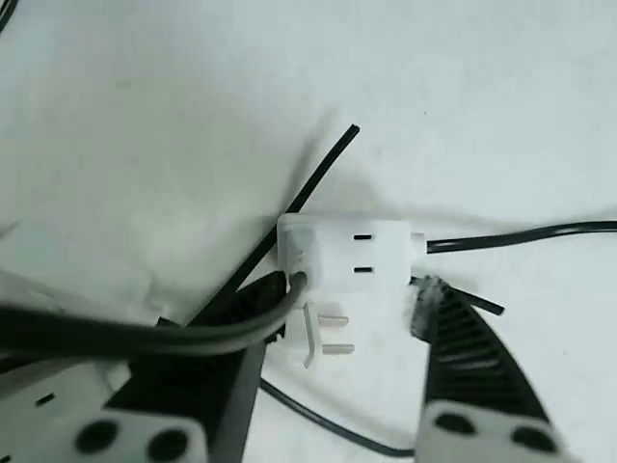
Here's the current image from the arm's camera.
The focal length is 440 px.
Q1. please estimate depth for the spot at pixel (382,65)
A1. approx. 7.8 in

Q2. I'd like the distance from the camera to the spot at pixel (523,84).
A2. approx. 8.1 in

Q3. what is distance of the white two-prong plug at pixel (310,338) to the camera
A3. approx. 7.0 in

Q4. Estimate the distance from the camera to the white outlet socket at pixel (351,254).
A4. approx. 6.2 in

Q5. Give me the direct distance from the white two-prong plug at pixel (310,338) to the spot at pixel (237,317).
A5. approx. 2.8 in

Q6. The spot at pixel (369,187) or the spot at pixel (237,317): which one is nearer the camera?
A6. the spot at pixel (237,317)

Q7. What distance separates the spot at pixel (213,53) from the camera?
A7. approx. 7.5 in

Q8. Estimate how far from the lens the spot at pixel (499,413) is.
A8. approx. 3.1 in

